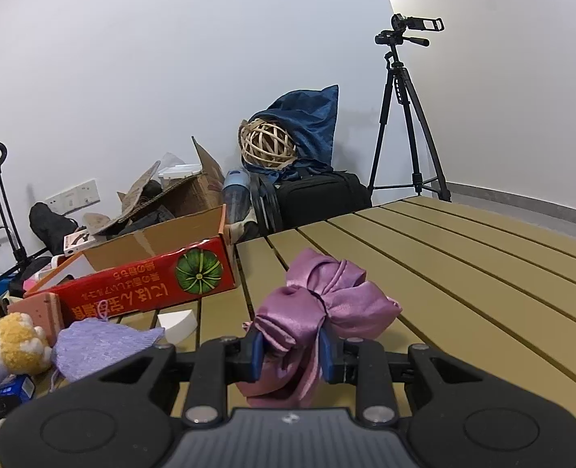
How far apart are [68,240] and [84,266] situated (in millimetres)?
271

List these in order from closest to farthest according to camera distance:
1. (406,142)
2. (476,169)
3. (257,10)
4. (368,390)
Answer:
(368,390) → (257,10) → (406,142) → (476,169)

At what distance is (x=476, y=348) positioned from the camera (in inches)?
6.86

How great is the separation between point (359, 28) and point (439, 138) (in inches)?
60.86

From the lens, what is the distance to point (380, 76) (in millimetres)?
1148

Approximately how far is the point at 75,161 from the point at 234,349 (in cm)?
121.4

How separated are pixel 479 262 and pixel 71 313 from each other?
525 mm

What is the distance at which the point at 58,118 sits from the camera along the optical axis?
877 mm

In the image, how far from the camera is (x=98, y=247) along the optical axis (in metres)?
0.533

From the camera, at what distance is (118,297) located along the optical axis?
33.7 centimetres

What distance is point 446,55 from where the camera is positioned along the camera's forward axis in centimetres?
181.7

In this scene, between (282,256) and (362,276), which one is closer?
(362,276)

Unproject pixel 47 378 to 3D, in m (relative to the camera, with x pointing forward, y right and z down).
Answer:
(0.225, -0.271, 0.155)

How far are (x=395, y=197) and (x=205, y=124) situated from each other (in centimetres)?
81.9

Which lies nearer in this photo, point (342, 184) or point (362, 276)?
point (362, 276)

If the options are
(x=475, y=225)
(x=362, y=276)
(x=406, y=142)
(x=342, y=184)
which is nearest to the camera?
(x=362, y=276)

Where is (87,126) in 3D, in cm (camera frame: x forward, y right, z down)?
(92.2, -77.1, -42.8)

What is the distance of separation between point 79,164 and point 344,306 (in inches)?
47.26

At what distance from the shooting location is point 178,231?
558 mm

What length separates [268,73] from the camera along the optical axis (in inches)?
41.26

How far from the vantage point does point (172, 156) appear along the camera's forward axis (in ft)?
2.976

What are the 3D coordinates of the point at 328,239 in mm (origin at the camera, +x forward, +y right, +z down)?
(472, 63, 8)

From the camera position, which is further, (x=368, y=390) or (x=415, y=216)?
(x=415, y=216)
